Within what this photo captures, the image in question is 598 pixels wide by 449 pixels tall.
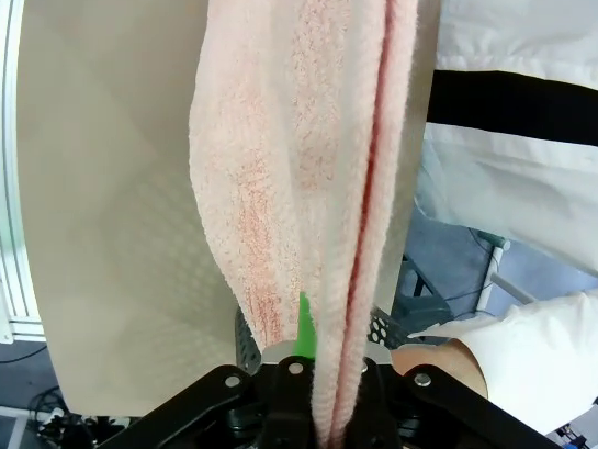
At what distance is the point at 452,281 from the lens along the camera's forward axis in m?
1.917

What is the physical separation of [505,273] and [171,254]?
197.3 centimetres

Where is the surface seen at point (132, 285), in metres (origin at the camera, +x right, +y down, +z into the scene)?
(-0.245, 0.091, 0.545)

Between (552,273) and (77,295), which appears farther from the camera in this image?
(552,273)

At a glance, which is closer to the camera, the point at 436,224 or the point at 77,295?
the point at 77,295

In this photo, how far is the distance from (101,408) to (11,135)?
503 millimetres

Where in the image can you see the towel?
(308, 143)

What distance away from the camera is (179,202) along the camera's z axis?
525 millimetres

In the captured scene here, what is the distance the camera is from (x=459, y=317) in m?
2.023

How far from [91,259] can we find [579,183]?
2.076 feet

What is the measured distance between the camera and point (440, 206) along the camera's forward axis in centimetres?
61.7

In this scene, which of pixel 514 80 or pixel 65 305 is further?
pixel 65 305

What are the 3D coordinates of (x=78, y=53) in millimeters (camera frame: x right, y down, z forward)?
(-283, -216, 420)

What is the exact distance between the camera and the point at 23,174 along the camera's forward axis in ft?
1.471

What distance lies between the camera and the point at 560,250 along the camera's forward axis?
0.421m

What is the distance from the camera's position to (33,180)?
0.456 m

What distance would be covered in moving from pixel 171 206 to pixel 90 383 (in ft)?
1.165

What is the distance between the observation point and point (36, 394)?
152.2 centimetres
